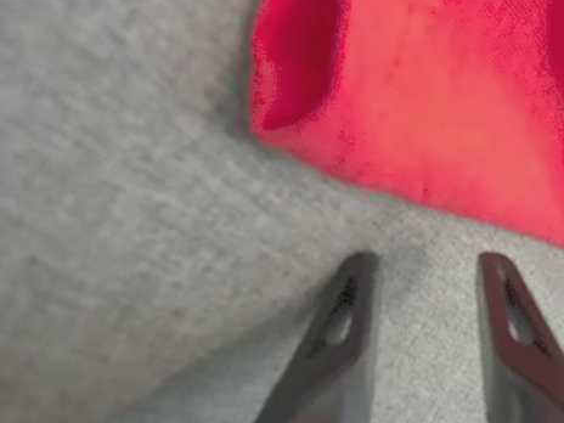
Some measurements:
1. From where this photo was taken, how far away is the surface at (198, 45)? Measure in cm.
roughly 7.0 centimeters
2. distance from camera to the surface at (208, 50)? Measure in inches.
roughly 2.8 inches
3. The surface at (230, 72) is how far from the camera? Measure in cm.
roughly 7.0 centimeters
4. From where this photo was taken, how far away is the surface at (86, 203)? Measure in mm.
roughly 68 millimeters
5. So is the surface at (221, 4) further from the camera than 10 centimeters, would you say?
no
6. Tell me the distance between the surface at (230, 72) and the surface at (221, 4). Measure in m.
roughly 0.008 meters
